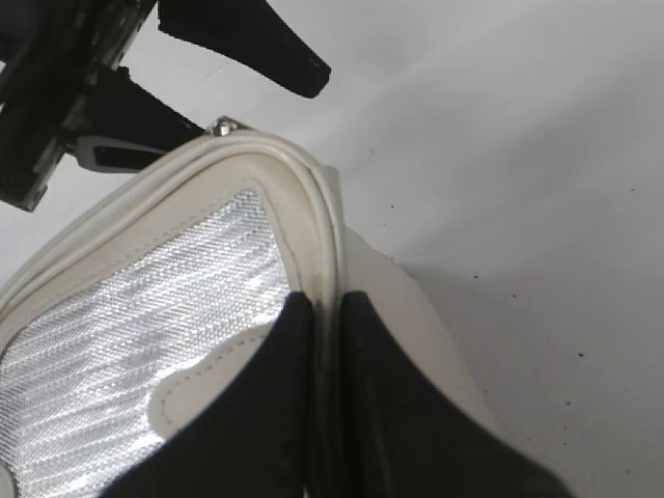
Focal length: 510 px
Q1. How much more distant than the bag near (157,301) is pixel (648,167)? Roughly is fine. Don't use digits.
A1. Seventy millimetres.

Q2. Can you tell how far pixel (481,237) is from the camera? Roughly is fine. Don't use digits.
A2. Two hundred thirty-five millimetres.

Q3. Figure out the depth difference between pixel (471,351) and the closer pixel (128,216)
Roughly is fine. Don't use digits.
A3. Seventy-one millimetres.

